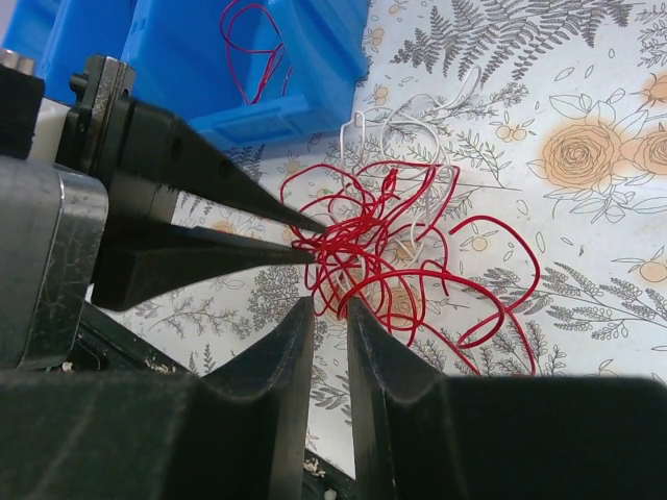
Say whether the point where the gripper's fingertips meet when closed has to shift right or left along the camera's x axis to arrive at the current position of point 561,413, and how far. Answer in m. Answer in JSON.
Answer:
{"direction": "right", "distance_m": 0.019}

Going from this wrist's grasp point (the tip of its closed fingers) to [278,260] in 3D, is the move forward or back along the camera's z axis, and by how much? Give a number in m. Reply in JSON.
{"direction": "forward", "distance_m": 0.055}

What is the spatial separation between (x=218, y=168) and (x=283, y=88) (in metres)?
0.251

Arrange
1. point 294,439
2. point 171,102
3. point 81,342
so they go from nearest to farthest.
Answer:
point 294,439 → point 171,102 → point 81,342

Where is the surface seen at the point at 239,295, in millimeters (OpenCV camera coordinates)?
(-80, 35, 348)

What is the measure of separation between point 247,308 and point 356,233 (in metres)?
0.119

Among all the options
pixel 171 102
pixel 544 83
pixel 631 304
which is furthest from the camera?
pixel 171 102

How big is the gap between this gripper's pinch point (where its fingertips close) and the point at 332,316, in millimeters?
150

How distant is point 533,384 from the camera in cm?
3.4

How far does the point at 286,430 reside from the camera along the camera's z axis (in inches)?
2.60

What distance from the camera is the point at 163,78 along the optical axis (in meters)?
0.327

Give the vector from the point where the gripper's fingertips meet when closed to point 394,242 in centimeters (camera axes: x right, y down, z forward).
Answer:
(4.3, -2.8, 13.6)

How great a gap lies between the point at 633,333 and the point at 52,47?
20.99 inches

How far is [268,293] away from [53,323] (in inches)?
9.60

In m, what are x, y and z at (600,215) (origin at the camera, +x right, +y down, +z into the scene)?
(0.150, -0.022, 0.228)

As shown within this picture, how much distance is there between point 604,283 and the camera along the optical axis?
21.8cm

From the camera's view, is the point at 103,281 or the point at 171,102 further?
the point at 171,102

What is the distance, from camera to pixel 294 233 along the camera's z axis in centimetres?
31.8

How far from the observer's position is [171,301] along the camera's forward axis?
0.389 m

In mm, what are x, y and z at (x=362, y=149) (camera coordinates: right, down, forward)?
(22, -82, 320)

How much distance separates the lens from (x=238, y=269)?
0.186m

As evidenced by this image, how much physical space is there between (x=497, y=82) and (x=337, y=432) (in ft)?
0.858

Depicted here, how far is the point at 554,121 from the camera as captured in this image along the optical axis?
25.2 cm

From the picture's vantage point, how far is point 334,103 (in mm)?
290

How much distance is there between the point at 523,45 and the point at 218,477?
31.8 centimetres

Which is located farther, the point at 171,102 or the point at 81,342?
the point at 81,342

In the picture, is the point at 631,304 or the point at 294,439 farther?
the point at 631,304
